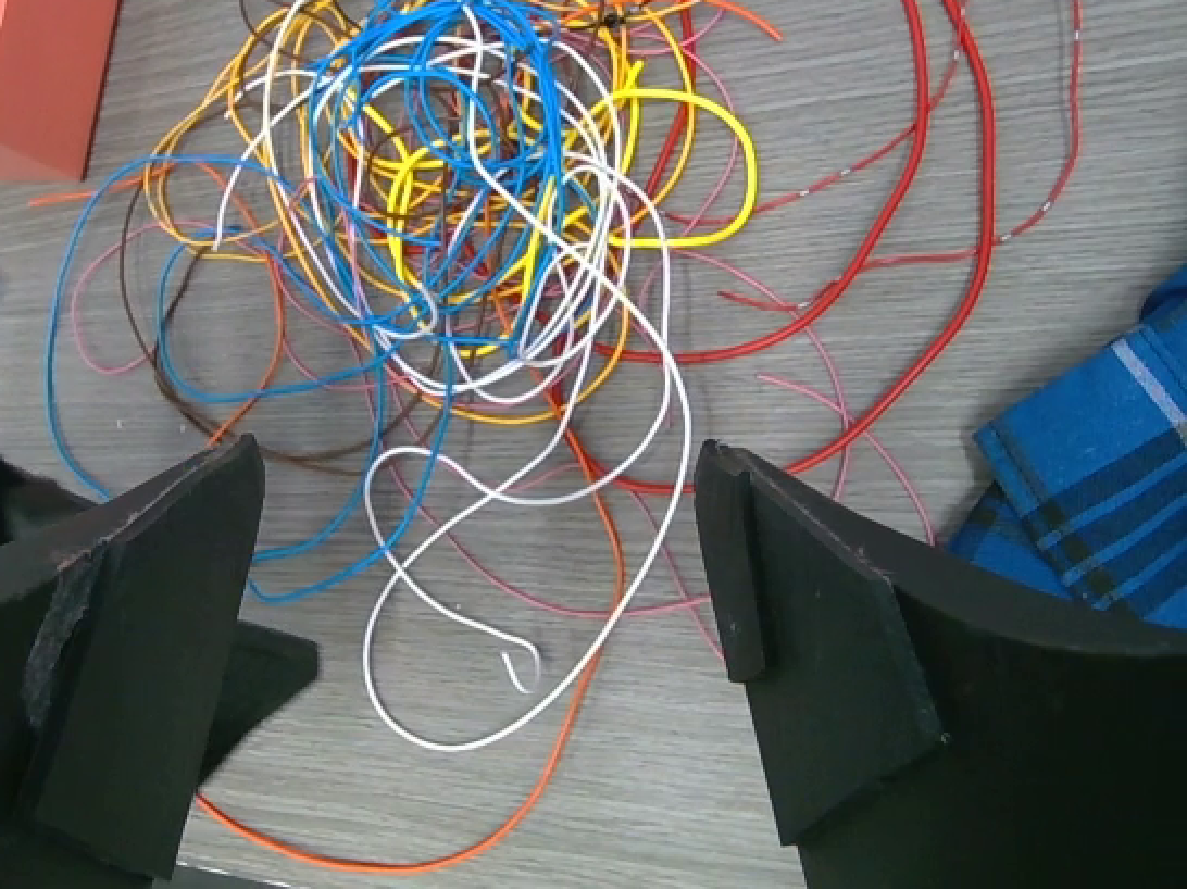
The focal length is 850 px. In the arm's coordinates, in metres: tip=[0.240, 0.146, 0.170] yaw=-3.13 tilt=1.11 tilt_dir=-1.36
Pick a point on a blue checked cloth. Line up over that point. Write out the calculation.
Blue checked cloth: pixel (1083, 509)
Going straight down, the gripper lands at: (653, 505)
Offset right in the image ≈ 0.121 m
Offset up in the image ≈ -0.003 m
Image right, in the arm's axes = (cos(yaw), sin(yaw)) = (cos(-3.13), sin(-3.13)) = (-1.000, -0.012)
Image up, in the arm's axes = (-sin(yaw), cos(yaw)) = (0.012, -1.000)
Move = offset right × image right + offset up × image up = 0.121 × (-1.000, -0.012) + (-0.003) × (0.012, -1.000) = (-0.121, 0.002) m
Goal = tip + move = (0.240, 0.146) + (-0.121, 0.002) = (0.119, 0.148) m
Length of the move = √((-0.121)² + 0.002²) = 0.121 m
Lined up before the move (within 0.02 m)? 0.121 ≥ 0.02, so no
